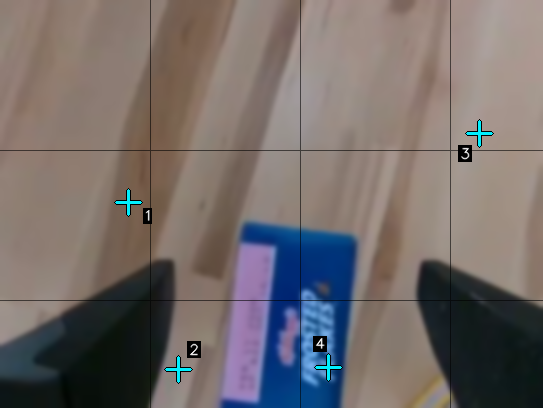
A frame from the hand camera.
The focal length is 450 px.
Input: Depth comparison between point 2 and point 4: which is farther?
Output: That would be point 2.
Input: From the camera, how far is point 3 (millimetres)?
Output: About 305 millimeters from the camera.
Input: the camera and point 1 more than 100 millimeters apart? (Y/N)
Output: Y
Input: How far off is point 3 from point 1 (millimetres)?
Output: Straight line: 234 millimeters.
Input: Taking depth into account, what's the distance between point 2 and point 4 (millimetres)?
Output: approx 142 millimeters
